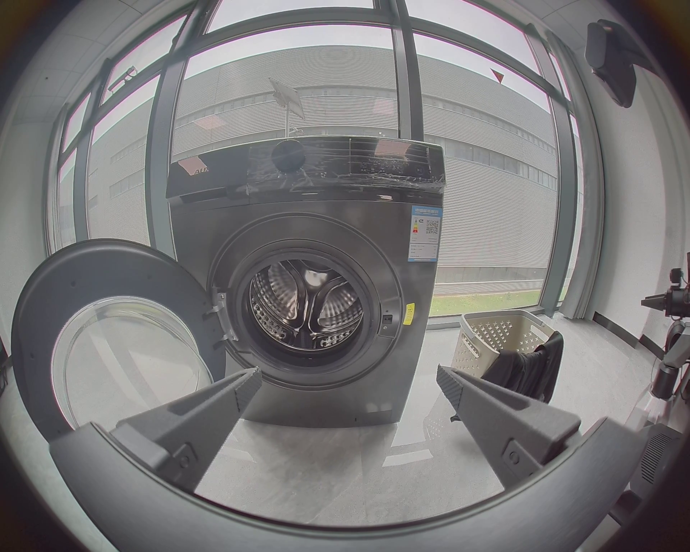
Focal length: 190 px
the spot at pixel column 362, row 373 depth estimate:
45 cm
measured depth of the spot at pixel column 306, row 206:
32 cm
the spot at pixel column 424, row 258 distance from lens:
36 cm
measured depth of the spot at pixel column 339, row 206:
32 cm
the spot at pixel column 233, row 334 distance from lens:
41 cm
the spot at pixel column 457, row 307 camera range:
115 cm
